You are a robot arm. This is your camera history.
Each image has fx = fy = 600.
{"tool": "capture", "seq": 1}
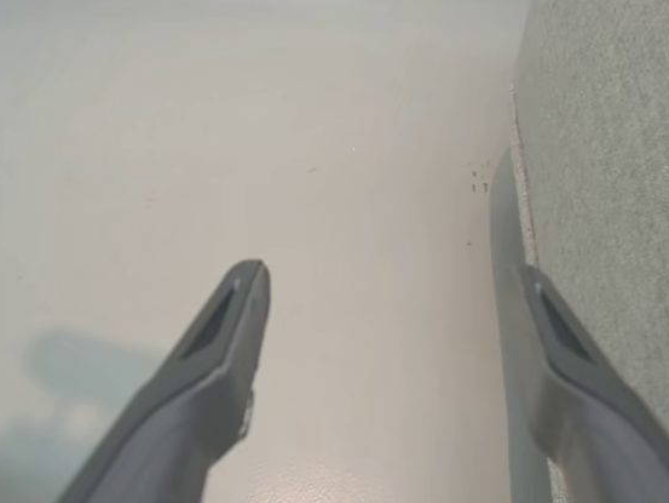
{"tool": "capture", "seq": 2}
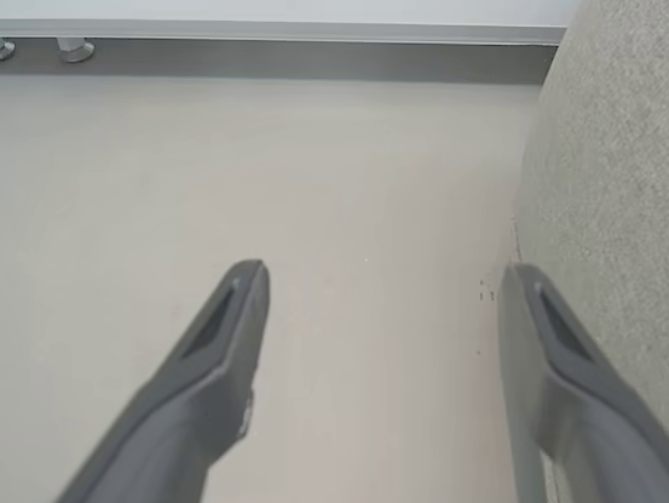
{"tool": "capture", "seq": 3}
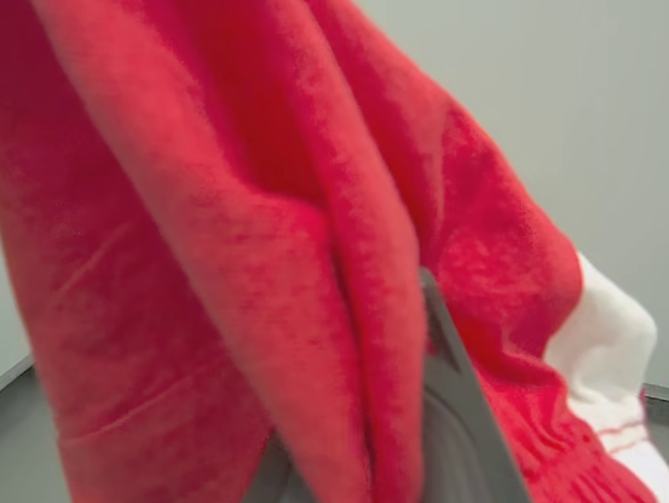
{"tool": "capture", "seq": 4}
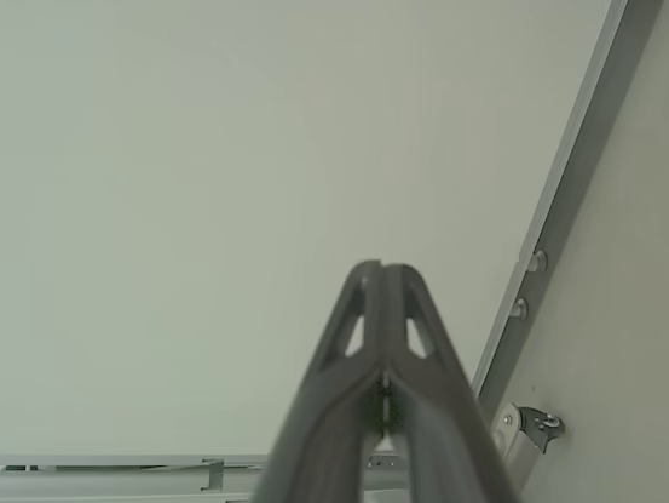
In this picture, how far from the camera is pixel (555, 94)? 77.8 centimeters
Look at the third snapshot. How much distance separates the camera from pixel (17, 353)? 85.0 centimeters
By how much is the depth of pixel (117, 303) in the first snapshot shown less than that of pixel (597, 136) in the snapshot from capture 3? 21.9 centimeters
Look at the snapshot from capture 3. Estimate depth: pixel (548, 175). 68.5 centimeters
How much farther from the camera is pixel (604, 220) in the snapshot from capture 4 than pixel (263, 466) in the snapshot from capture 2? 43.6 centimeters
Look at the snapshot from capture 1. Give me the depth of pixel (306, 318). 41.2 centimeters
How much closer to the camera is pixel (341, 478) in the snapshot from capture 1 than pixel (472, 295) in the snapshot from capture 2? 14.3 centimeters
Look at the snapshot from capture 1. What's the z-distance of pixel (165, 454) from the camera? 7.2 centimeters
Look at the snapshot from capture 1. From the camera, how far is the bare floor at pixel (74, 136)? 51.5 centimeters
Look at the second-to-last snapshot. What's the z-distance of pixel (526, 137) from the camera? 67.5 centimeters
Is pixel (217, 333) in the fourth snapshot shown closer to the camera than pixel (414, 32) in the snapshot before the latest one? No
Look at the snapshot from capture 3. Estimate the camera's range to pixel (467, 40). 64.8 centimeters
